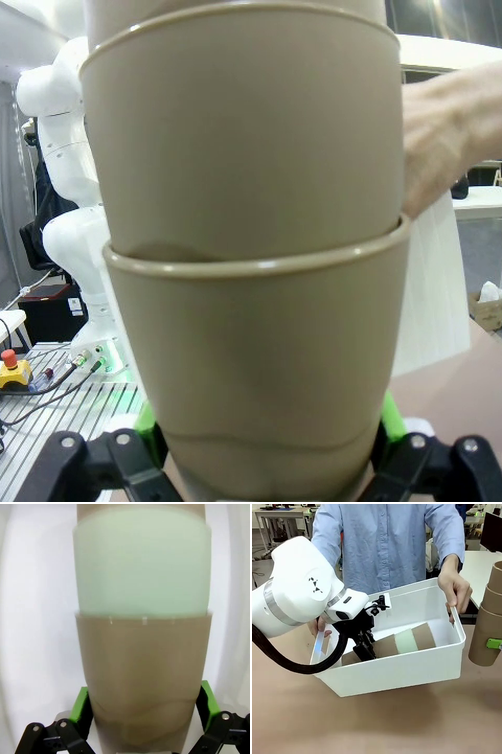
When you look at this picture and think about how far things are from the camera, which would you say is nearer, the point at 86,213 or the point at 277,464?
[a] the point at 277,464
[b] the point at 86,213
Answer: a
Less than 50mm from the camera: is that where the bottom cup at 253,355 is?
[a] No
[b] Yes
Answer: a
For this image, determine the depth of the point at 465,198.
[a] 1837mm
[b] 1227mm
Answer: a
